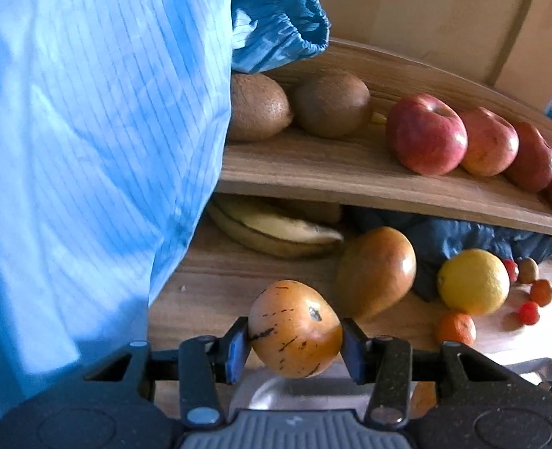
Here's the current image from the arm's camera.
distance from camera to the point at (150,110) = 13 cm
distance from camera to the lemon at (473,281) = 20 cm
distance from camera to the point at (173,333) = 19 cm
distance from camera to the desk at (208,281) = 22 cm
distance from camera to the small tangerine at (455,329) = 19 cm
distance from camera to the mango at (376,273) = 19 cm
